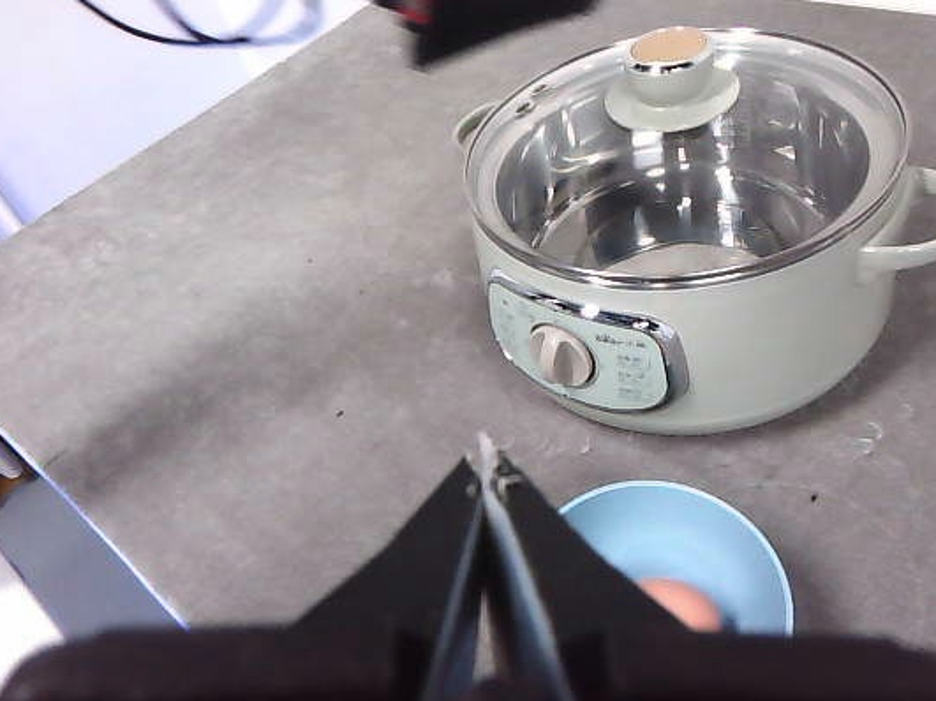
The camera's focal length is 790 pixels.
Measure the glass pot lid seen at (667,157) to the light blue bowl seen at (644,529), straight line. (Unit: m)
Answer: approximately 0.251 metres
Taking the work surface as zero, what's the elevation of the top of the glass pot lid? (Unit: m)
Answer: approximately 0.190 metres
